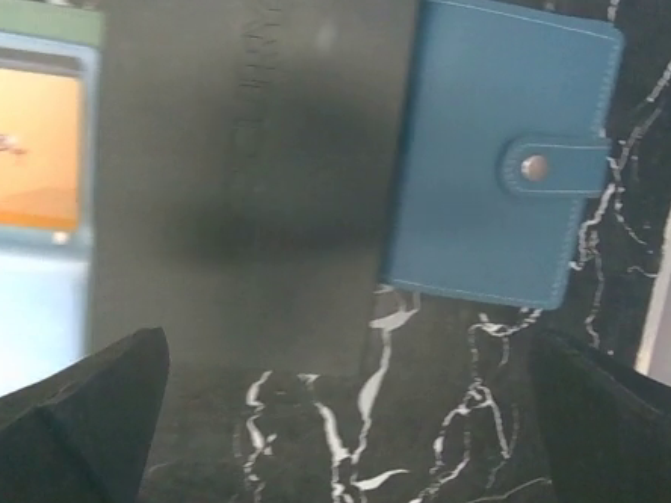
What's the camera depth reading for point (112, 174)? No need to be exact.
The depth is 22 centimetres.

What depth does the camera see the card holder at (499, 168) at? No need to be exact.
Maybe 23 centimetres.

Work out how far point (298, 55) is from point (472, 204). No need to be exact.
Estimated: 8 centimetres.

From the card holder at (499, 168), how far is the dark flat case at (242, 115)? No need to be exact.
It comes to 9 centimetres.

